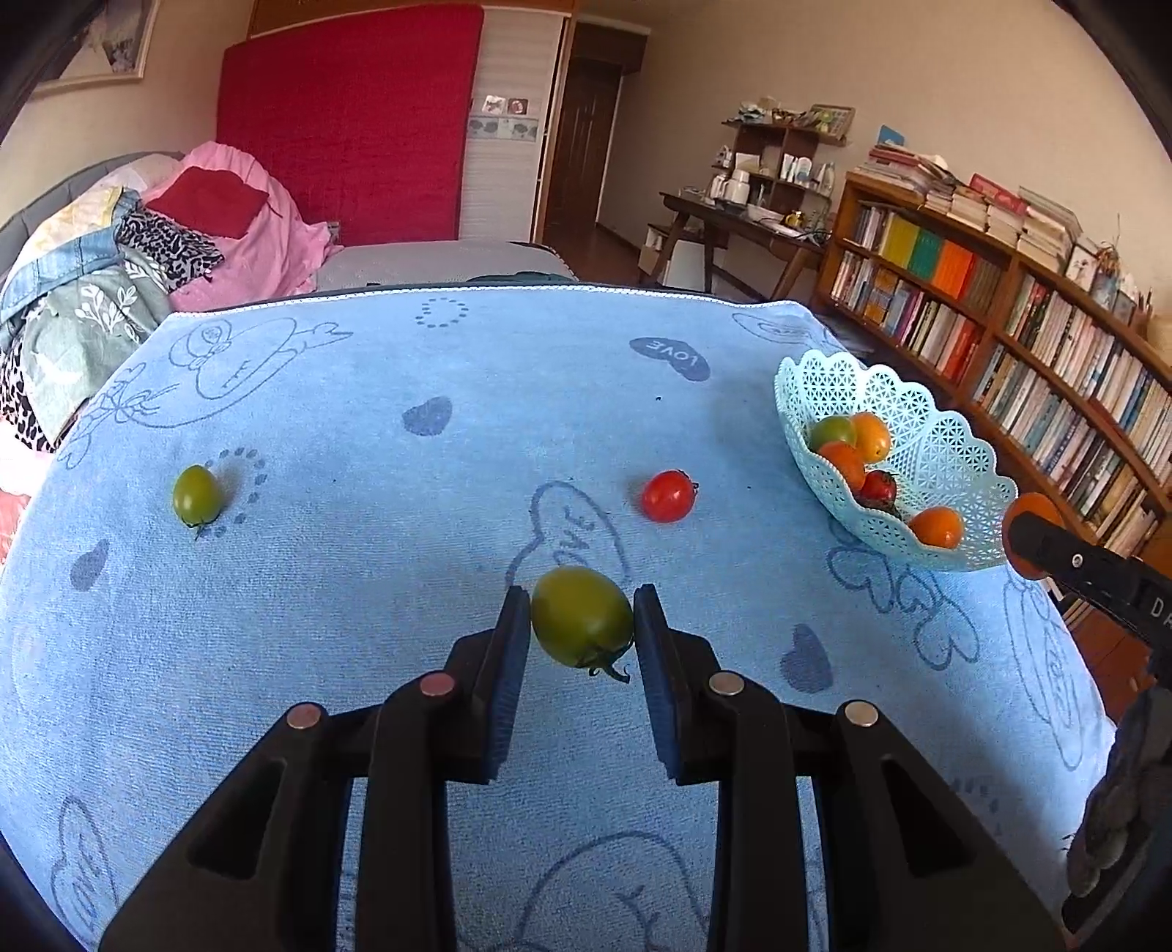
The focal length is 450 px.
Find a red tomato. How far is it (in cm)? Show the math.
Pixel: (667, 496)
Edge pixels: (648, 518), (688, 476)
Size in the image = √((688 − 648)² + (518 − 476)²) = 58 px
Real size ≈ 2.9 cm
Depth = focal length × real size / size in the image = 450 × 2.9 / 58 = 22.5 cm
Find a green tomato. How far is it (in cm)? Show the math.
Pixel: (581, 614)
Edge pixels: (576, 668), (587, 568)
Size in the image = √((587 − 576)² + (668 − 568)²) = 101 px
Real size ≈ 2.8 cm
Depth = focal length × real size / size in the image = 450 × 2.8 / 101 = 12.5 cm
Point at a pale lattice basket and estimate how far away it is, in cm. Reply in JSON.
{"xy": [946, 453], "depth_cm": 28.5}
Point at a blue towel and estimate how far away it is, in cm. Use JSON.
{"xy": [366, 586], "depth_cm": 17.5}
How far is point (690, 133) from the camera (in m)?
2.683
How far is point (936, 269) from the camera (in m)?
1.070
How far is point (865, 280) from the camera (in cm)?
137.9
